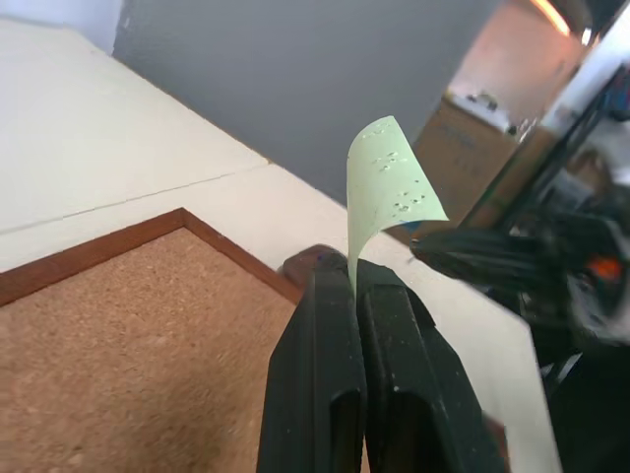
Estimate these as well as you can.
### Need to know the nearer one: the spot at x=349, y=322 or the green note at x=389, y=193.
The spot at x=349, y=322

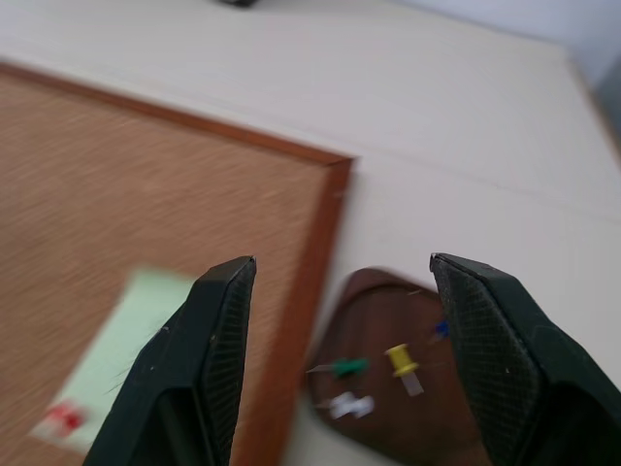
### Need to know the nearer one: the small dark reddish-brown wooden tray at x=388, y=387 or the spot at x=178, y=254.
The small dark reddish-brown wooden tray at x=388, y=387

